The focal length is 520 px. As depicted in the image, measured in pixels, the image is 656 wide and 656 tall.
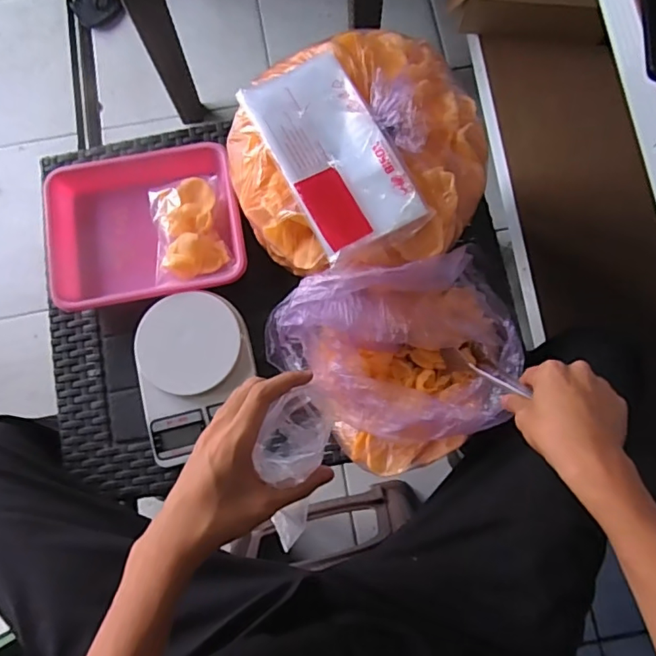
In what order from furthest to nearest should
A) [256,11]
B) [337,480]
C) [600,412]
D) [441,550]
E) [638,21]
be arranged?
[256,11]
[337,480]
[638,21]
[441,550]
[600,412]

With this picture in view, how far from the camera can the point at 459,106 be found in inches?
21.45

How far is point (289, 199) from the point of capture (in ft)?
1.69

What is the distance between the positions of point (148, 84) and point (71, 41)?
0.21 m

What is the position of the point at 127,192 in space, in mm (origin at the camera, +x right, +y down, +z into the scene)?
(-245, -166, 632)

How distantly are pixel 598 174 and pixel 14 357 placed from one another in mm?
1186

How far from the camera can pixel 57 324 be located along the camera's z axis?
24.20 inches

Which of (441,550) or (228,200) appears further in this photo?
(228,200)

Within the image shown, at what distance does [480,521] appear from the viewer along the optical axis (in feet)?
1.54

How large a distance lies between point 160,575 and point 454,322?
365mm

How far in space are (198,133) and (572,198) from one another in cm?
61.9

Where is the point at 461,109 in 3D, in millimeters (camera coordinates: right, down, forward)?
(140, -230, 543)

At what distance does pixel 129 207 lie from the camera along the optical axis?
632 mm

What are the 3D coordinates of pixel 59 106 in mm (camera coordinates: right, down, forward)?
(-602, -496, 1160)

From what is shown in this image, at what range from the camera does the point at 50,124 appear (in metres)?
1.15

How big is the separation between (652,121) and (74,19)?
124.9 cm

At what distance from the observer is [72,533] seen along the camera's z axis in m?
0.48

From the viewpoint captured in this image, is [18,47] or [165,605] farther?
[18,47]

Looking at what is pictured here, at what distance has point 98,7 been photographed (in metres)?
1.20

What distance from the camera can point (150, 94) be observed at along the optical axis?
1.18 m

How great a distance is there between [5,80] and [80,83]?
7.72 inches

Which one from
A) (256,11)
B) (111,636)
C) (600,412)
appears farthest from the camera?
(256,11)

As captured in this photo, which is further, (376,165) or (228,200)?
(228,200)
